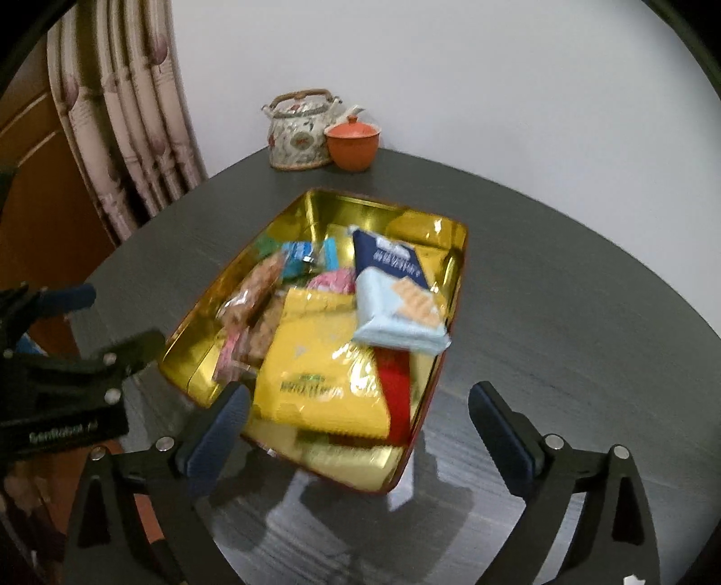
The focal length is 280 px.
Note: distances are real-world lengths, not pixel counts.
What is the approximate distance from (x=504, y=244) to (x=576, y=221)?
21.5 centimetres

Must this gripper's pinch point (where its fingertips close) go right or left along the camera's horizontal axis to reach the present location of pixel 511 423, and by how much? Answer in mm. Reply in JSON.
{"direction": "right", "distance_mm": 49}

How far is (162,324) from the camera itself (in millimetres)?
234

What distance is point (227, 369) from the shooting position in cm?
17.2

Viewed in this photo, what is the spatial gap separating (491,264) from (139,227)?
1.060m

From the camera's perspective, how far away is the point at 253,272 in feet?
0.694

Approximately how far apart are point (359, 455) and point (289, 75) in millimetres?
674

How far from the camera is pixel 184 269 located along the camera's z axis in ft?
0.927

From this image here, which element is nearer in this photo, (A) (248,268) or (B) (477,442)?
(B) (477,442)

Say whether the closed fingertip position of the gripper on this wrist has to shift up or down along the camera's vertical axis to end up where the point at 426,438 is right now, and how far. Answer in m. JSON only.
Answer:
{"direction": "down", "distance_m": 0.057}

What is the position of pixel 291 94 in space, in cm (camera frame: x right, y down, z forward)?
(-12.9, -41.0, 41.7)

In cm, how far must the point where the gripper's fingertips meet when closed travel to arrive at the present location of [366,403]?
1.3

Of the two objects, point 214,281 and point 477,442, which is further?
point 214,281

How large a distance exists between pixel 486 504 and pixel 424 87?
1.788 ft

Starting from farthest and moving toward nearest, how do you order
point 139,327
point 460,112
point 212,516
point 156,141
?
1. point 156,141
2. point 460,112
3. point 139,327
4. point 212,516

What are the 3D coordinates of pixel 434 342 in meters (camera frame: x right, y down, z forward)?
(0.042, 0.020, 0.151)

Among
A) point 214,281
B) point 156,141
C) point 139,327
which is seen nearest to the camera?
point 214,281

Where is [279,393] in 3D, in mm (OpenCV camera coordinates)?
(-42, 47, 140)

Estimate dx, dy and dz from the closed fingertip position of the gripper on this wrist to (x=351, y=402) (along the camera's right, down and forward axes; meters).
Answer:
(-0.005, 0.012, 0.005)

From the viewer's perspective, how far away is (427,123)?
40.1 centimetres

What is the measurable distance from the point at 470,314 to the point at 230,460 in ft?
0.767

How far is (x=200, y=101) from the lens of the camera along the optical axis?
0.598 metres

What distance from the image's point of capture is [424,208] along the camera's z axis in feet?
1.142

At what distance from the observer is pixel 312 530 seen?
0.136 metres

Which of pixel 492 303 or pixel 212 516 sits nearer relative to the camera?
pixel 212 516

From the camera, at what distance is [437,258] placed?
249mm

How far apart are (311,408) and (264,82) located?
0.701m
